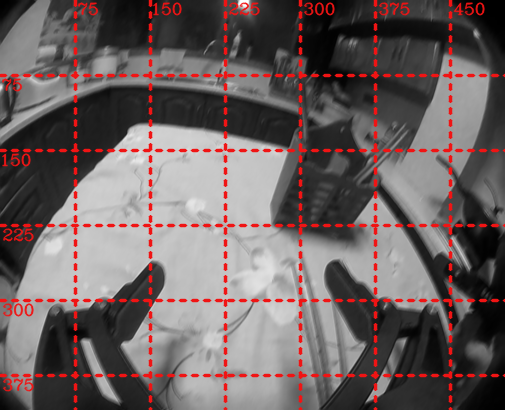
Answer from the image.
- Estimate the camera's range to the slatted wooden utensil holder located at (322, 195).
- 0.275 m.
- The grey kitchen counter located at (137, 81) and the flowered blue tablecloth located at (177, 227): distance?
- 1.299 m.
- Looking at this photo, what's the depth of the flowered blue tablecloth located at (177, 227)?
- 0.259 m.
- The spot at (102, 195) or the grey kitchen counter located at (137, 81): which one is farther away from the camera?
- The grey kitchen counter located at (137, 81).
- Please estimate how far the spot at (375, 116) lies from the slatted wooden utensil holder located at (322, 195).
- 1.510 m.
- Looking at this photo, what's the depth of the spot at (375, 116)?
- 1.192 m.
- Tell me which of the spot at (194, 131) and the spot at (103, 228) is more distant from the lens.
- The spot at (194, 131).
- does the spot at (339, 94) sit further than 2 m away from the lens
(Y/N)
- N.
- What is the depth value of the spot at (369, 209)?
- 0.452 m.
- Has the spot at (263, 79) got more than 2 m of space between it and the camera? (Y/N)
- N.
